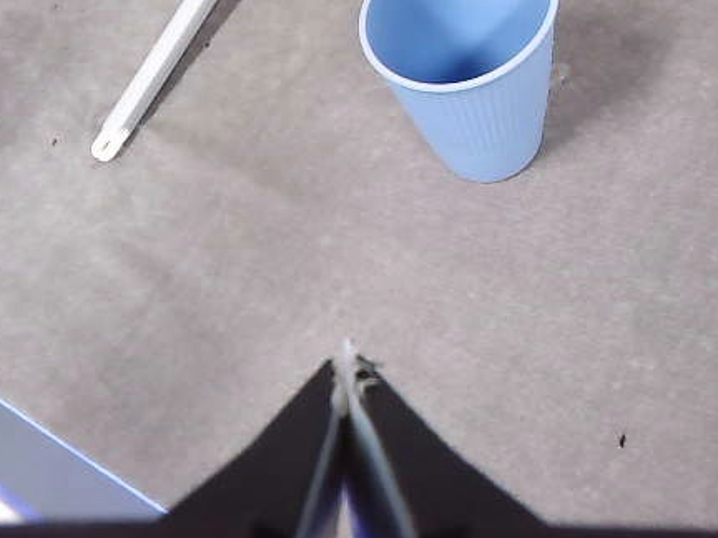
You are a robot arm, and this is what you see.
Operator: Please tell me the depth of the point at column 167, row 223 as seen from the camera. A rough figure will do.
Robot: 0.45 m
Operator: Find the distance between the point at column 479, row 336 and the camera. A rough figure will do.
Robot: 0.37 m
Operator: So how far away from us is the point at column 670, row 409 in this picture? A rough figure will do.
Robot: 0.33 m
Operator: Which one's further back, the point at column 253, row 123 or the point at column 697, row 362?
Robot: the point at column 253, row 123
Operator: What is the depth value of the point at column 98, row 20? A rough figure will do.
Robot: 0.53 m
